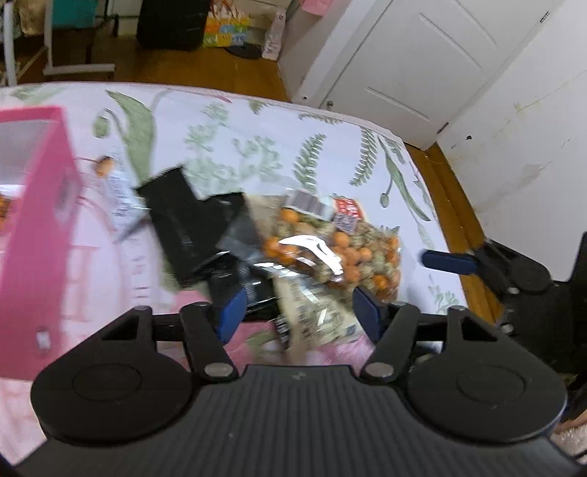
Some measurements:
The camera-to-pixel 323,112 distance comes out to 19.4 inches.
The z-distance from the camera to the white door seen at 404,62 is 42.5 inches.
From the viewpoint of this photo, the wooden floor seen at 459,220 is 55.7 inches away.
